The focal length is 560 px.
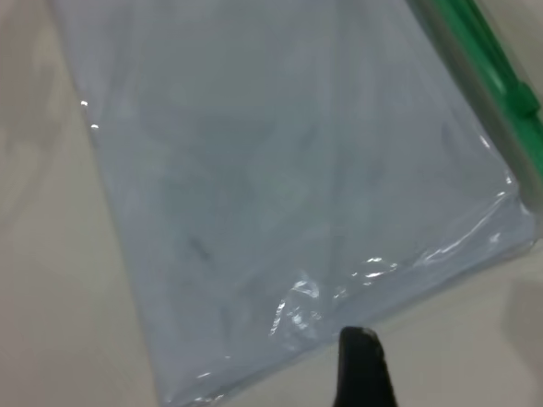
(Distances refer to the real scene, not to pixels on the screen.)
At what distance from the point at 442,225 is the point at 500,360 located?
0.171 ft

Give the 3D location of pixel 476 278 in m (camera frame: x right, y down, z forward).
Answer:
(0.075, 0.028, 0.209)

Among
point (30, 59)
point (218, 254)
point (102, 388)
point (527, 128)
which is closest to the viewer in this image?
point (527, 128)

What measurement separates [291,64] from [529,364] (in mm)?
159

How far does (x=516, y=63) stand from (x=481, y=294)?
8.4 cm

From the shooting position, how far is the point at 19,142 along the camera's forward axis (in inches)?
15.93

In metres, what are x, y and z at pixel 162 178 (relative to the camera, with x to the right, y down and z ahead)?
(-0.061, -0.014, 0.312)

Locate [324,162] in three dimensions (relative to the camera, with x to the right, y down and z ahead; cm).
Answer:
(2.3, -1.8, 25.0)

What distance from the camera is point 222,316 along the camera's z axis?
28.0 cm

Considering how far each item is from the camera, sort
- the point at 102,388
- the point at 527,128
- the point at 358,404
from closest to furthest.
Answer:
the point at 358,404 → the point at 527,128 → the point at 102,388

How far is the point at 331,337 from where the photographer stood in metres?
0.243

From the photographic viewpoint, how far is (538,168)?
0.190 m

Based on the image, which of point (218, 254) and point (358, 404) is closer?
point (358, 404)

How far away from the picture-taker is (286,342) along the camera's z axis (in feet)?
0.841

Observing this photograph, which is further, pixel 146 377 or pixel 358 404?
pixel 146 377

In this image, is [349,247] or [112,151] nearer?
[349,247]

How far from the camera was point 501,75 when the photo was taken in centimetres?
19.8

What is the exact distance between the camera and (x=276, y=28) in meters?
0.270

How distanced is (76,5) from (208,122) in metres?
0.149

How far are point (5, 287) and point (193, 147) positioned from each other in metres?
0.211

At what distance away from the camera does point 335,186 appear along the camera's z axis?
9.66 inches

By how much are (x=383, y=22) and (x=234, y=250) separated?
12.5 cm

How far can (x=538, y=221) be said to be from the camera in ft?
0.647
